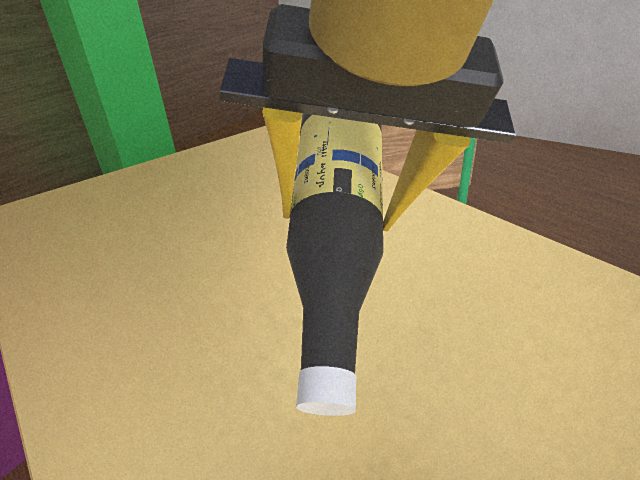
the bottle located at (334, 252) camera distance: 24.1 cm.
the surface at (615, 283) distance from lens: 51.8 cm.
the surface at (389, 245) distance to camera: 61.0 cm.
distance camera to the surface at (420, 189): 23.1 cm.
